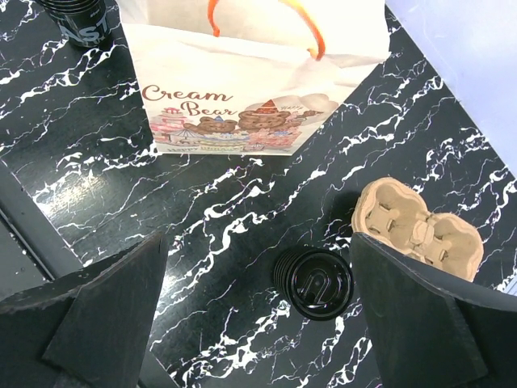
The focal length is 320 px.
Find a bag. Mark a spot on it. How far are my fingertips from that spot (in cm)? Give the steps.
Where the fingertips would meet: at (257, 238), depth ≈ 14.9 cm
Bag: at (246, 90), depth ≈ 29.3 cm
Forward = object depth − fingertip depth = 29.3 − 14.9 = 14.4 cm
Right of the fingertips ≈ -1.2 cm
Down from the fingertips ≈ -11.8 cm
Total distance = √(forward² + right² + down²) = √(14.4² + (-1.2)² + (-11.8)²) = 18.7 cm
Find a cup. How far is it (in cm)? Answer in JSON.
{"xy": [79, 19], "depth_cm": 40.0}
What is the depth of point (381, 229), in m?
0.508
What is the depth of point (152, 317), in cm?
12.7
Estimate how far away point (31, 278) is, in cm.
40.5
